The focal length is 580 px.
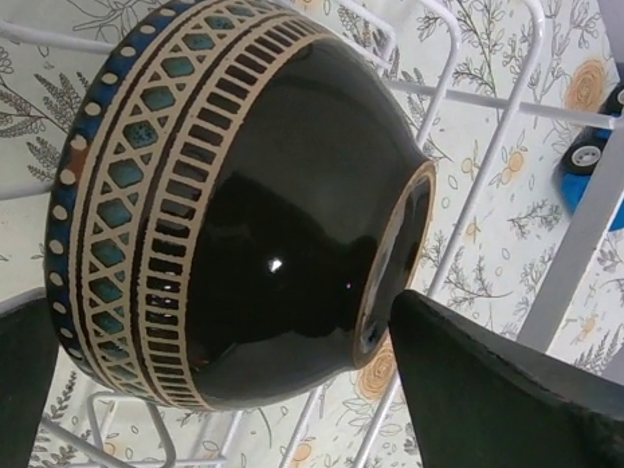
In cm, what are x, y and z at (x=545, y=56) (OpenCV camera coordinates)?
(12.5, -9.7, 33.6)

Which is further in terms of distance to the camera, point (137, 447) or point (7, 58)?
point (137, 447)

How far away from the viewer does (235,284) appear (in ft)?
0.366

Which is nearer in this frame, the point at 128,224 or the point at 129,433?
the point at 128,224

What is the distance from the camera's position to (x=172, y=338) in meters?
0.114

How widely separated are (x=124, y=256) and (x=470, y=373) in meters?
0.066

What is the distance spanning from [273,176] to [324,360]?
44 millimetres

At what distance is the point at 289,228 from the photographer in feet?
0.369

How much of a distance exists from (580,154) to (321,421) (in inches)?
8.75

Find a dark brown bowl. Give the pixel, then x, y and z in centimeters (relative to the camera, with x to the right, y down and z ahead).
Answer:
[256, 209], at (-1.1, -0.5, 11.0)

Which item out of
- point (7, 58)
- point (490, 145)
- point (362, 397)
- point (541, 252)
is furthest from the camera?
point (541, 252)

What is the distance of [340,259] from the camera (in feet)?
0.388

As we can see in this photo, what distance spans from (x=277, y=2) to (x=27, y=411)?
0.561ft

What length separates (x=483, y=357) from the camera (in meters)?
0.100

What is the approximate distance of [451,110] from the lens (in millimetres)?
302

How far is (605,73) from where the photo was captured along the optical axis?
0.375 meters

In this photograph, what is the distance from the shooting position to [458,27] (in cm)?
28.1

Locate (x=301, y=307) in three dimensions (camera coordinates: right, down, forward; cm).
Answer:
(-0.3, 1.5, 11.8)
